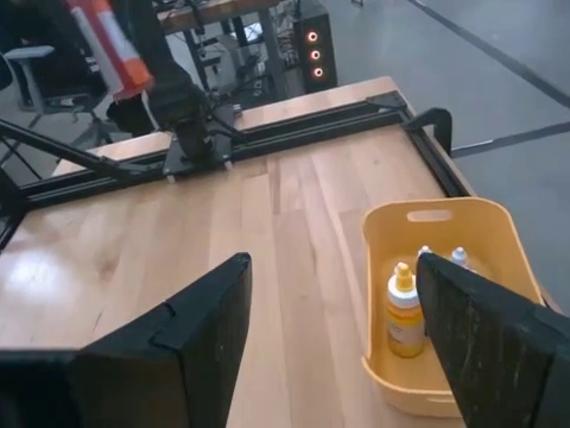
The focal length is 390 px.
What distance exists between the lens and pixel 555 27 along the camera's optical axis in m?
2.974

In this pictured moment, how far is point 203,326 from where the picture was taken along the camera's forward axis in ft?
0.230

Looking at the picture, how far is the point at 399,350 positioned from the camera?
0.367 metres

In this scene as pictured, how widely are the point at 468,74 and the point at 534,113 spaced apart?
69.2 cm

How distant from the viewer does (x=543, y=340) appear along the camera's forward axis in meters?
0.061

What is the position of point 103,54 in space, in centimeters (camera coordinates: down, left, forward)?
(-12.5, 14.2, 30.2)

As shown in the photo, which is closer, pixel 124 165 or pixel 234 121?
pixel 124 165

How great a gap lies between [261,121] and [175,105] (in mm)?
219

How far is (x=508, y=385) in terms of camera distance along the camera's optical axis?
0.065 metres

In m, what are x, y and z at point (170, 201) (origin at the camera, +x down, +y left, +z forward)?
(-0.021, 0.197, 0.666)

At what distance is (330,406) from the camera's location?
1.169ft

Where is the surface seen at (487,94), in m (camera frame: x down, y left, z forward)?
(-0.770, -1.307, 2.450)

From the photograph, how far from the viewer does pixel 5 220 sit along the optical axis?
72.0cm

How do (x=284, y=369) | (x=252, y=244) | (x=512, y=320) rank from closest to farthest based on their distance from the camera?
1. (x=512, y=320)
2. (x=284, y=369)
3. (x=252, y=244)

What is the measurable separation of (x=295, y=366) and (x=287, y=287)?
4.06 inches

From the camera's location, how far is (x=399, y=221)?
0.429m

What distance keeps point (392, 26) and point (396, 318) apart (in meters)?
3.991

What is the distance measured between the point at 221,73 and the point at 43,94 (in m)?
1.499

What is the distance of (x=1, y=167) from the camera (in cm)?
68.5

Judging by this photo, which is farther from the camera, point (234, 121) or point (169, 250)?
point (234, 121)

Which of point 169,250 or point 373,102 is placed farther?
point 373,102

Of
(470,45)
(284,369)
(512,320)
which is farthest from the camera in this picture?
(470,45)

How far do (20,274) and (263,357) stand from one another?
17.35 inches
